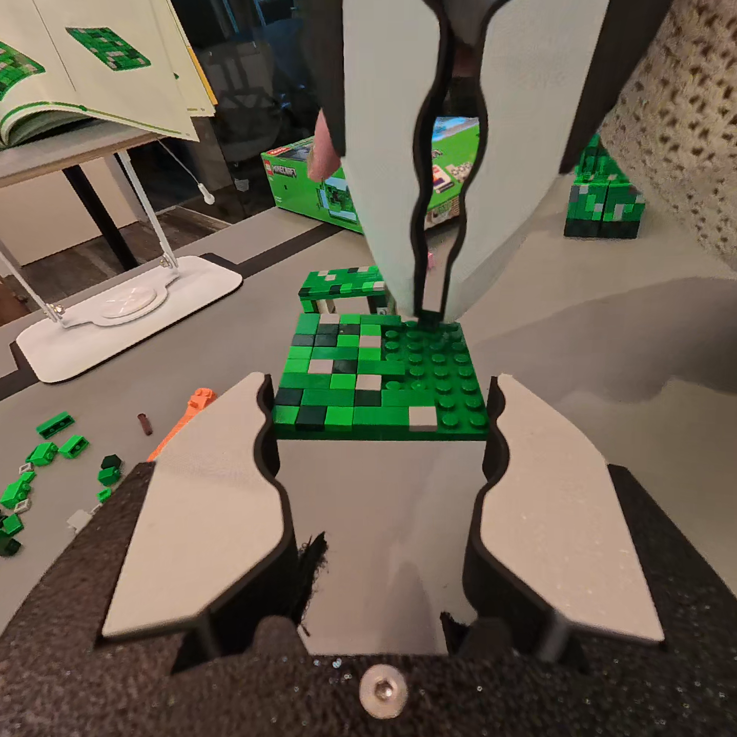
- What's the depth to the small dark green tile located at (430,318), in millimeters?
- 155 mm
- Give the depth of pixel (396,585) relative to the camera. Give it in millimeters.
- 191 mm
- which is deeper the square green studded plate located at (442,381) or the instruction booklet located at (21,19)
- the instruction booklet
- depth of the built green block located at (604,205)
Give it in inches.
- 16.0 in
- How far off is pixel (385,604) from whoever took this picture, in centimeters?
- 18.6 cm
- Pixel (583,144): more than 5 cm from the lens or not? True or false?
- true
